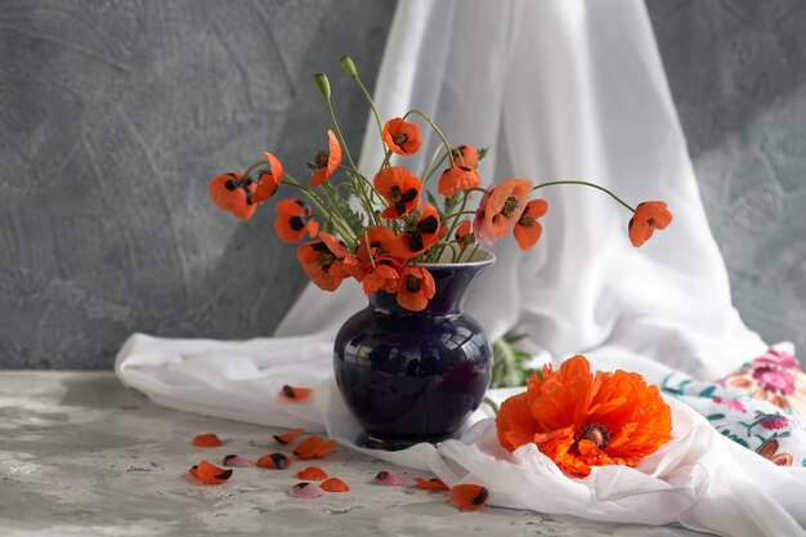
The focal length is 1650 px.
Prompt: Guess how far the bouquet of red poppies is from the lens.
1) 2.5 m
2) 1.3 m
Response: 2

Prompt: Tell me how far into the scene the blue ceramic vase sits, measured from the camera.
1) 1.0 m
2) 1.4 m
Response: 2

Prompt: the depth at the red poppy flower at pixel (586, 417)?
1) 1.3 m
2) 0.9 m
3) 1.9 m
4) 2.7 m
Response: 1

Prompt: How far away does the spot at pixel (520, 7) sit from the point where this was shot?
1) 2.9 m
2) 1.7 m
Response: 2

